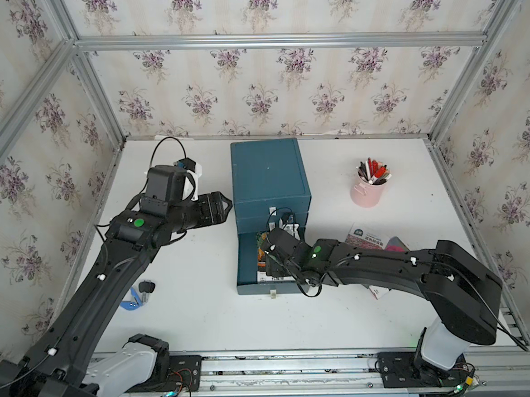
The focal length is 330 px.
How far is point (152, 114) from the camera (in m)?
1.180
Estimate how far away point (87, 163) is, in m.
1.079
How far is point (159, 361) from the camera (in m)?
0.651
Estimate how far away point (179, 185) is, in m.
0.586
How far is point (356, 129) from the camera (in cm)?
125.7
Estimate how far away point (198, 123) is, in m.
1.214
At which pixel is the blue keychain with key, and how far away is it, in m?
(146, 288), 0.843 m
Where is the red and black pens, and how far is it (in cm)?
(369, 170), 100.1 cm
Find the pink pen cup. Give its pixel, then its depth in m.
(366, 194), 0.973 m
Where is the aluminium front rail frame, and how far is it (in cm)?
(286, 385), 73.6 cm
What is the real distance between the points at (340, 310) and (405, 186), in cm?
48.3
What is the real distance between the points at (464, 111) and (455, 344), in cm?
82.8
